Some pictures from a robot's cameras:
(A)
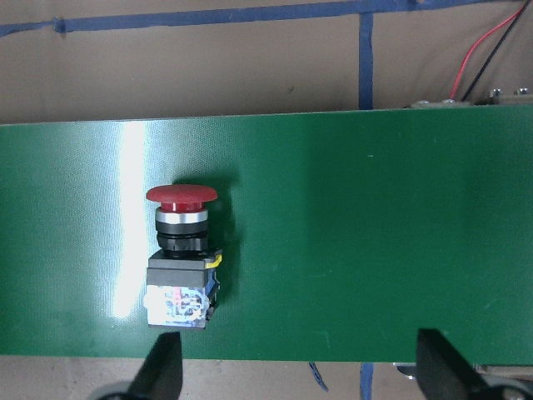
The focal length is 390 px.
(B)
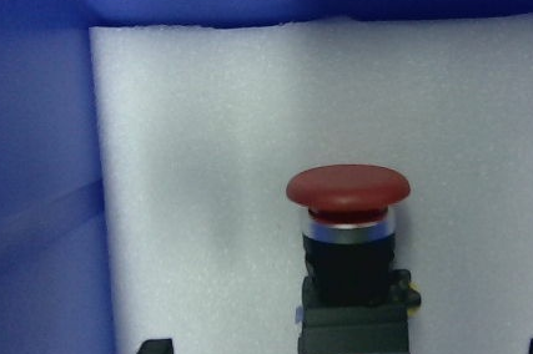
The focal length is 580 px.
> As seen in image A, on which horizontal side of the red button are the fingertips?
Right.
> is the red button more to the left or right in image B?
Right.
